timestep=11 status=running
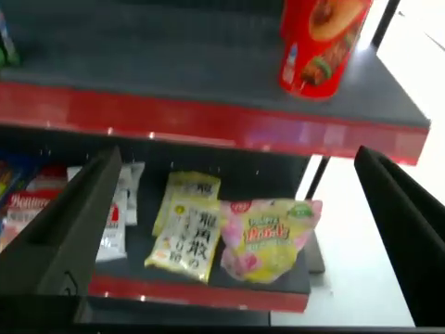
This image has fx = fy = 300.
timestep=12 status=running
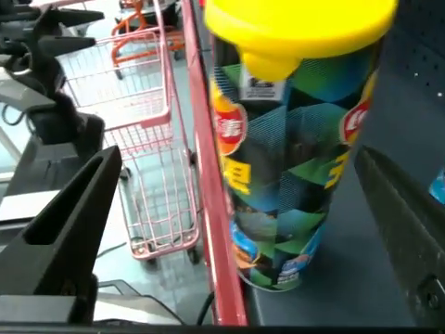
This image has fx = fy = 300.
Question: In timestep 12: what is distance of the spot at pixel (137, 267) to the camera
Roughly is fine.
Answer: 1.26 meters

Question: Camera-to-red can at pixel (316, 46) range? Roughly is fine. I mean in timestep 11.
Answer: 0.28 meters

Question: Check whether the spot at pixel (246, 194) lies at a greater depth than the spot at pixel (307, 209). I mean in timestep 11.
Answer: yes

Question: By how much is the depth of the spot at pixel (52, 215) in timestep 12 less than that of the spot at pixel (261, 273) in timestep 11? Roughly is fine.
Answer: 0.51 meters

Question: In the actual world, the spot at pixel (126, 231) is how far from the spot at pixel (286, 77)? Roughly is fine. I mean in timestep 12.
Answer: 1.23 meters

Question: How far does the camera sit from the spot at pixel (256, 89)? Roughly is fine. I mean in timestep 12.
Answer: 0.12 meters

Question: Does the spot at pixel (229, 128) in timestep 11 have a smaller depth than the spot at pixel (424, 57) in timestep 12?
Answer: yes

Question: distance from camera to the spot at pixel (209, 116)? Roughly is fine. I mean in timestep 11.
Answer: 0.30 meters

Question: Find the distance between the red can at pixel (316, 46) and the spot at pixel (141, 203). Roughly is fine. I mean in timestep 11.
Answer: 0.56 meters

